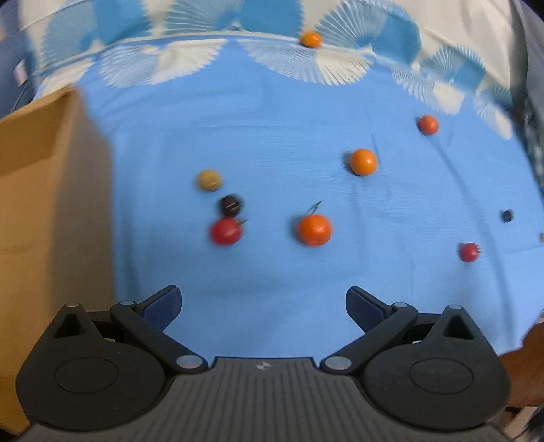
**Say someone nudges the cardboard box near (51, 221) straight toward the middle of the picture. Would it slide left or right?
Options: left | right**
right

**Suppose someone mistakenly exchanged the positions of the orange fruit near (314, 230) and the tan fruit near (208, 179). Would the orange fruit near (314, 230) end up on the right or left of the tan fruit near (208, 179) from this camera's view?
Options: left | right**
left

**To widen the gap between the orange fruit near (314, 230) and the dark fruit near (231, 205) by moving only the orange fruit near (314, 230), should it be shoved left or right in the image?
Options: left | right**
right

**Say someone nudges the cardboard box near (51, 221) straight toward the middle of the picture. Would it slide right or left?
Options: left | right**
right

